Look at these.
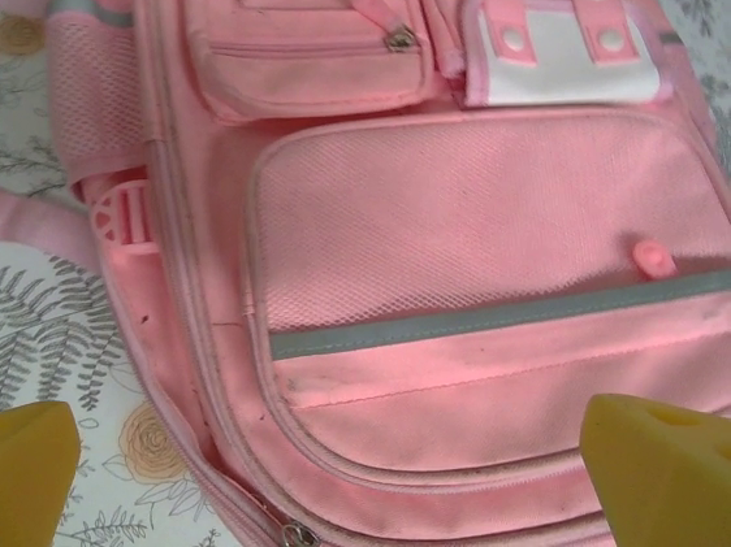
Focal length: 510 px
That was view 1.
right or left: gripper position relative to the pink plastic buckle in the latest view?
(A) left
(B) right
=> (B) right
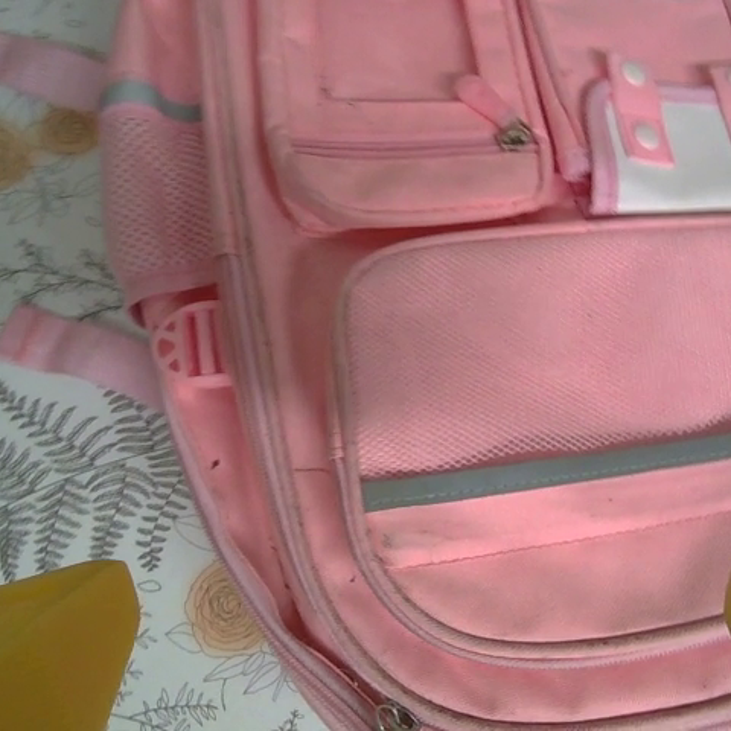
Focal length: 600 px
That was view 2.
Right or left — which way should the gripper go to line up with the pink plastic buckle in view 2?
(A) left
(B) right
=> (A) left
